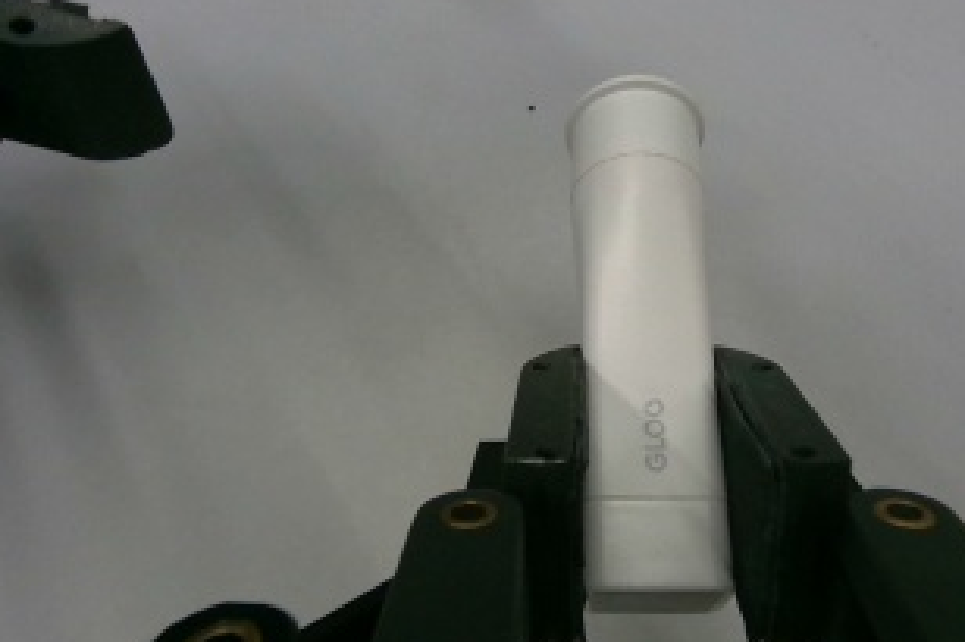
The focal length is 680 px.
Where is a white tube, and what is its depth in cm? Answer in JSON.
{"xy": [656, 508], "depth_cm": 7.9}
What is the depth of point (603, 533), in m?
0.079
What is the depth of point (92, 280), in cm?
20.9
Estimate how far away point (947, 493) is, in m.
0.149
